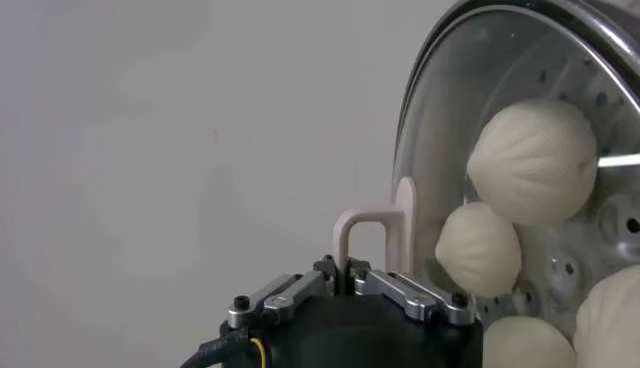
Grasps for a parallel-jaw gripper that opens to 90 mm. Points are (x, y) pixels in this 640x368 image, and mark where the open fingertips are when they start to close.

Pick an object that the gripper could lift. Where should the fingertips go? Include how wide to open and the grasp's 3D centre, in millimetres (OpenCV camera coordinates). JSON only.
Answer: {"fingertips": [[521, 233], [528, 90]], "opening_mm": 89, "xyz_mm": [125, -14, 202]}

